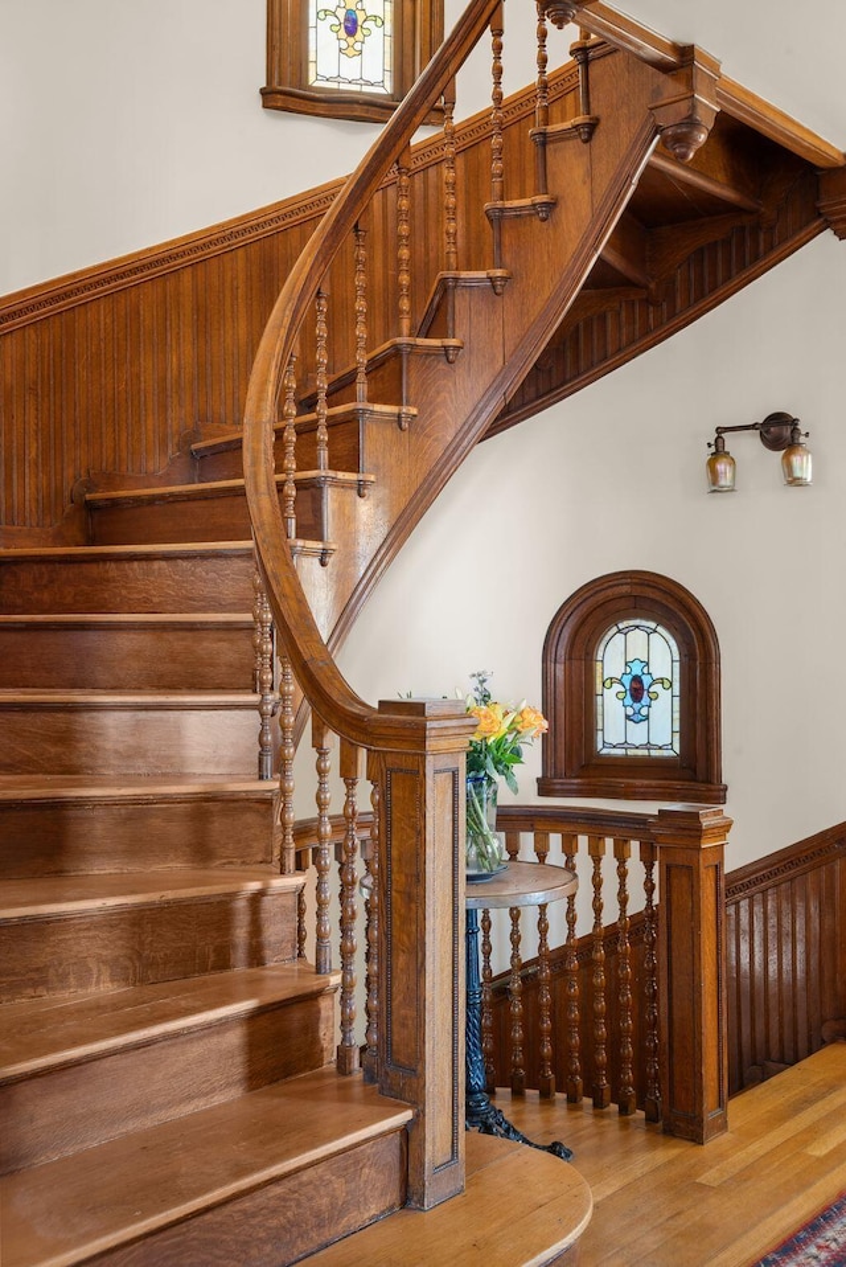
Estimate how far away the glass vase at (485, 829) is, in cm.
311.7
